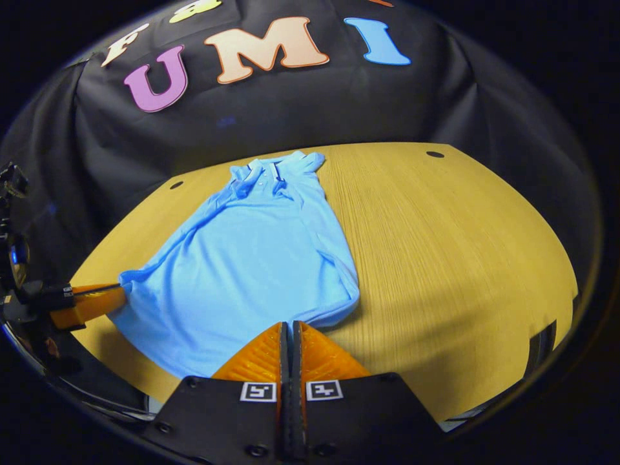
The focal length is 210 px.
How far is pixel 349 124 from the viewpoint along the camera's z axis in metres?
0.573

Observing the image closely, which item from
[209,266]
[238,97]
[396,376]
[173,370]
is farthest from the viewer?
[238,97]

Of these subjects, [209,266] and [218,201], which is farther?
[218,201]

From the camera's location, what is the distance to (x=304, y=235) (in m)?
0.276

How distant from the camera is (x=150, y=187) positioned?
0.631 meters

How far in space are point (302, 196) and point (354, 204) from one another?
0.090 metres

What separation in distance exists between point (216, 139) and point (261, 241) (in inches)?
21.79

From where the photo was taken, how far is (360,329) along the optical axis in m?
0.164

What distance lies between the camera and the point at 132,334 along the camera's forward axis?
14.8cm

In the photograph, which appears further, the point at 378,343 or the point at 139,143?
the point at 139,143

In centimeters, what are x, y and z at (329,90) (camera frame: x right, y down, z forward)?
(7.4, -48.9, 48.7)

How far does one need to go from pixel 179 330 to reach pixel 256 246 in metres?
0.159

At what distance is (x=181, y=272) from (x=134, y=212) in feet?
1.535

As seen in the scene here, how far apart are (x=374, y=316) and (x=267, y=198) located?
0.290 meters

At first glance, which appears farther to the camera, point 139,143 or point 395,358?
point 139,143

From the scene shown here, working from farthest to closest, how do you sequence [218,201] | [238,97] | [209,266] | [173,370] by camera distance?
[238,97], [218,201], [209,266], [173,370]

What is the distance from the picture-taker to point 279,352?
98 millimetres

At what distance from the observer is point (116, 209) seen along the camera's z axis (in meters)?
0.580

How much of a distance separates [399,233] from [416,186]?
16.0 cm

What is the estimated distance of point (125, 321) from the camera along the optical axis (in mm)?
159

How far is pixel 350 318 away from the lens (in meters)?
0.175

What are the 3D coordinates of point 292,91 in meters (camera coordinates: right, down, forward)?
(-0.039, -0.488, 0.489)

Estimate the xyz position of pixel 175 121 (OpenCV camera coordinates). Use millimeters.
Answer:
(-452, -452, 506)
